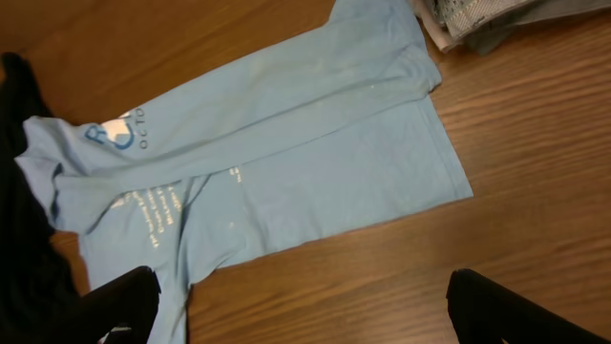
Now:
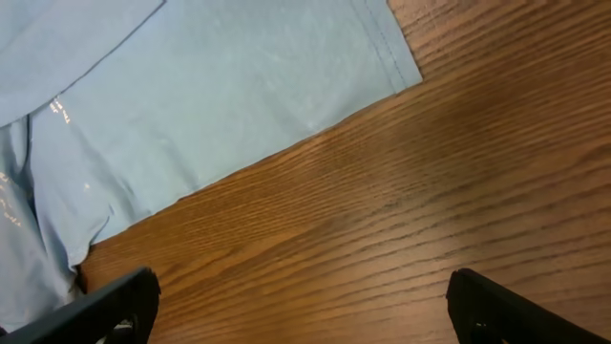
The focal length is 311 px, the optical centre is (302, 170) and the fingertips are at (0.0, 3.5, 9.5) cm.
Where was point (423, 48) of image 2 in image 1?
[473, 180]
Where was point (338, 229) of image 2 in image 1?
[412, 276]
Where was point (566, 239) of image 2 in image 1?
[553, 297]
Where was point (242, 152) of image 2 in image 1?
[358, 218]
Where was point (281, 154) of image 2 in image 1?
[384, 223]
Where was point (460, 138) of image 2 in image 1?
[491, 229]
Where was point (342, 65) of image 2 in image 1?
[431, 181]
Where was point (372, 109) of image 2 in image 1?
[444, 206]
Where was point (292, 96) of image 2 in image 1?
[398, 192]
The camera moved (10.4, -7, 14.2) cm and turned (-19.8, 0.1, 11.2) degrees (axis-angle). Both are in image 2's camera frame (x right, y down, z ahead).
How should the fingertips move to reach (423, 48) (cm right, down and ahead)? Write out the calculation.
Match in image 1: (473, 180)
Lens distortion: small
Without the rotation = (473, 180) rotated by (19.8, -0.1, -11.2) degrees = (472, 33)
Parallax in x = 472 - 423 = 49 px
Pixels from centre = 472 - 302 = 170 px
Depth = (focal length * move right - pixels from centre * move ahead) / parallax = (311 * 10.4 - 170 * 14.2) / 49 = (3234.4 - 2414) / 49 = 820.4 / 49 = 16.7 cm
Right of the camera = (x - centre x) * depth / focal length = (423 - 302) * 16.7 / 311 = 6.5 cm
Down from the camera = (y - centre y) * depth / focal length = (48 - 170) * 16.7 / 311 = -6.6 cm
Offset = (right, down, depth) - fingertips = (6.5, -6.6, 16.7) - (0.0, 3.5, 9.5) = (6.5, -10.1, 7.2) cm
Is that point where the fingertips would close? no
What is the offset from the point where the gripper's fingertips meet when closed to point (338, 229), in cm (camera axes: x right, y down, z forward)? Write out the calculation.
Match in image 1: (412, 276)
Lens distortion: small
Without the rotation = (412, 276) rotated by (19.8, -0.1, -11.2) degrees = (414, 143)
Parallax in y = 143 - 229 = -86 px
Pixels from centre = 143 - 170 = -27 px
Depth = (focal length * move down - pixels from centre * move ahead) / parallax = (311 * (-7) - (-27) * 14.2) / (-86) = (-2177 - (-383.4)) / (-86) = -1793.6 / (-86) = 20.9 cm
Right of the camera = (x - centre x) * depth / focal length = (338 - 302) * 20.9 / 311 = 2.4 cm
Down from the camera = (y - centre y) * depth / focal length = (229 - 170) * 20.9 / 311 = 4.0 cm
Offset = (right, down, depth) - fingertips = (2.4, 4.0, 20.9) - (0.0, 3.5, 9.5) = (2.4, 0.5, 11.4) cm
Is that point where the fingertips would close? no
